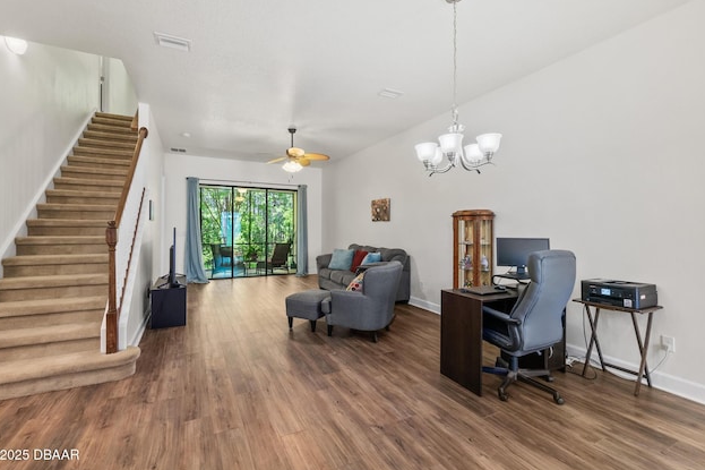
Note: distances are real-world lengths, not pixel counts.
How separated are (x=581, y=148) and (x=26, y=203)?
6157mm

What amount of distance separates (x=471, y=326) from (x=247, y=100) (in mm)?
3983

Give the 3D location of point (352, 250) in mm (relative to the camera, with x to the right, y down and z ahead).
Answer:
(-2, 319, 6508)

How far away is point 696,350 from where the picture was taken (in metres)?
2.51

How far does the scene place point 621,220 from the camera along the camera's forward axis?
2.91m

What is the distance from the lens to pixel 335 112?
4.85m

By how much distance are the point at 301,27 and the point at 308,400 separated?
3116mm

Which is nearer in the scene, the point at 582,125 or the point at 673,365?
the point at 673,365

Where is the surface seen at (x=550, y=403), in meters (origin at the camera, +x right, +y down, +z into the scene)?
(1.51, 1.28, 2.45)

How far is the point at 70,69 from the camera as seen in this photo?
4770mm

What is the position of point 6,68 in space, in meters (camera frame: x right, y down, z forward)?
(-3.55, -1.71, 3.25)

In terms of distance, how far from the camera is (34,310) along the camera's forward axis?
2968 mm

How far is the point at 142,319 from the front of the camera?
4.08 meters

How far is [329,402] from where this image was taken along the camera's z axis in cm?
245

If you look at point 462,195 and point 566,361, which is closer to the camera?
point 566,361

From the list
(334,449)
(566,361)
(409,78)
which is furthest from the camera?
(409,78)

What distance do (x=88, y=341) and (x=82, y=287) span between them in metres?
0.76

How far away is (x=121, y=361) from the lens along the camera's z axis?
275cm

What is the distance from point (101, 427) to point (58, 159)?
13.7 feet

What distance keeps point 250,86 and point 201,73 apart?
56 cm

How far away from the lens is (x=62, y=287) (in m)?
3.31

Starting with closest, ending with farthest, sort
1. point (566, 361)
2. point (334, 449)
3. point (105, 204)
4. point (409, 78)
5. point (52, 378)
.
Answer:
point (334, 449) < point (52, 378) < point (566, 361) < point (409, 78) < point (105, 204)

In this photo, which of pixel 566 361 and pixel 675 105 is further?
pixel 566 361
